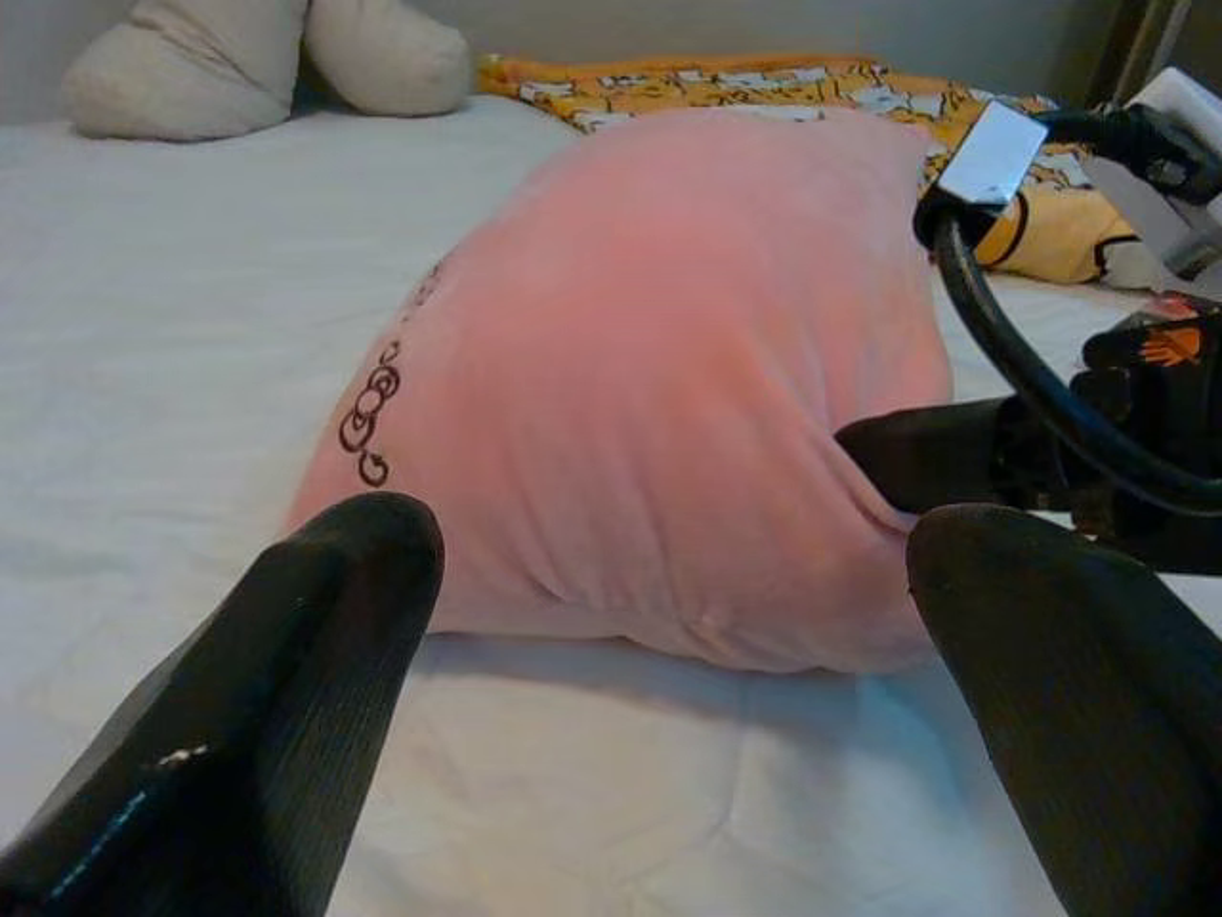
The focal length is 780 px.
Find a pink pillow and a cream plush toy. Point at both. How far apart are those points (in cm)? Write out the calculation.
Pink pillow: pixel (617, 386), depth ≈ 24.4 cm
Cream plush toy: pixel (193, 67), depth ≈ 88.3 cm
Offset in the image plane ≈ 64.6 cm
Depth offset = 88.3 − 24.4 = 63.9 cm
Distance = √(offset in the image plane² + depth offset²) = √(64.6² + 63.9²) = 90.9 cm
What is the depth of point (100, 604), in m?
0.30
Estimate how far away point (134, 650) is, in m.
0.28
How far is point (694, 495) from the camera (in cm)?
23.9
